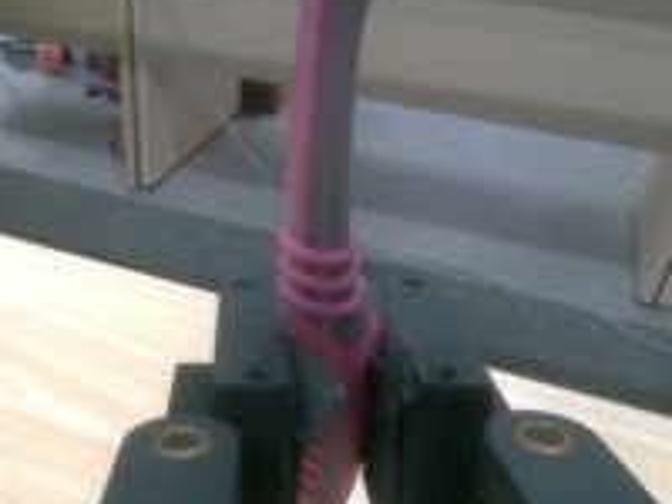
In camera coordinates, the point at (85, 438) has a depth of 1 foot.
In camera coordinates, the point at (216, 82) has a depth of 6 feet.
Seen from the camera, the point at (381, 122) lies at a depth of 7 feet.
